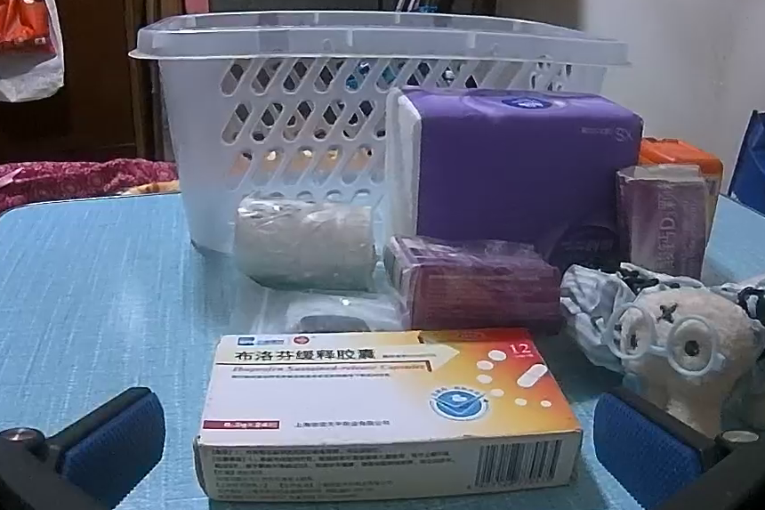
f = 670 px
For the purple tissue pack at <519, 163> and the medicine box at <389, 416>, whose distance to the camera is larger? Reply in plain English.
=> Between the medicine box at <389, 416> and the purple tissue pack at <519, 163>, the one that lies farther from the camera is the purple tissue pack.
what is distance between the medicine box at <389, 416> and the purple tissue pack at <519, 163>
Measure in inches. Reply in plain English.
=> Going straight from the medicine box at <389, 416> to the purple tissue pack at <519, 163> covers 5.7 inches.
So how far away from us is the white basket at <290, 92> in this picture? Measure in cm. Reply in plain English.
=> The camera sees the white basket at <290, 92> at a depth of 33.4 centimetres.
